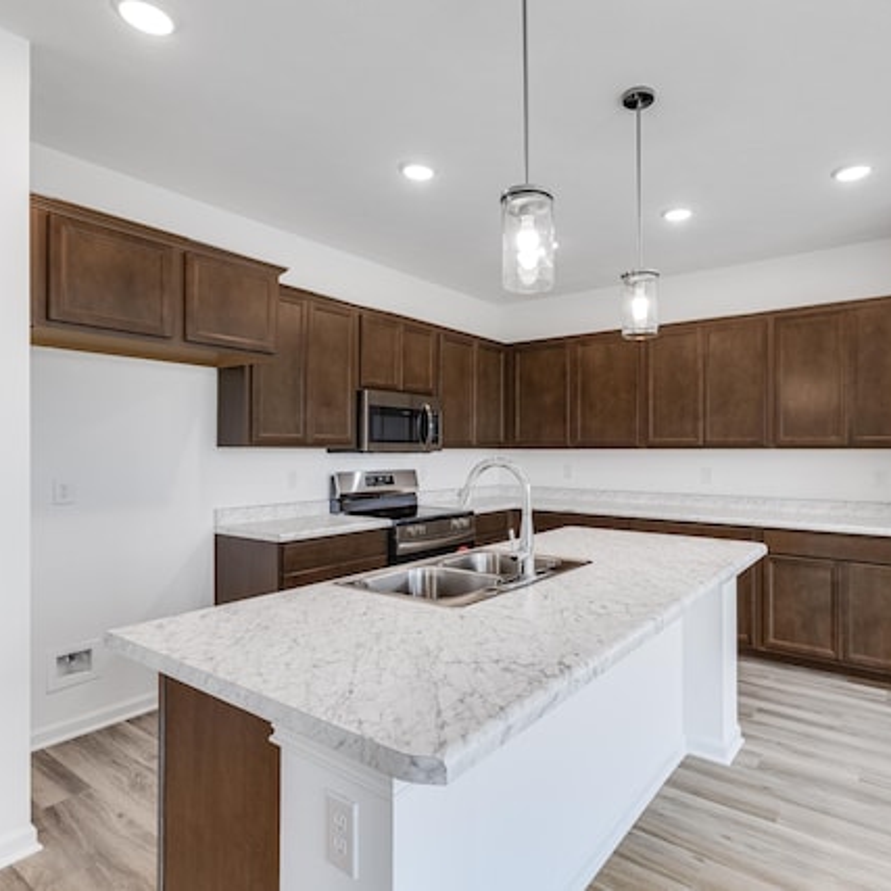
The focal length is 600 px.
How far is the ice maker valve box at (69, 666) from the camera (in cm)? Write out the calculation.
Edges: (48, 673), (99, 658)
Physical span ≈ 25.3 cm
Apparent span = sqrt((99 - 48)^2 + (673 - 658)^2) = 53 px
Depth = focal length * physical span / apparent span = 600 * 25.3 / 53 = 286.4 cm
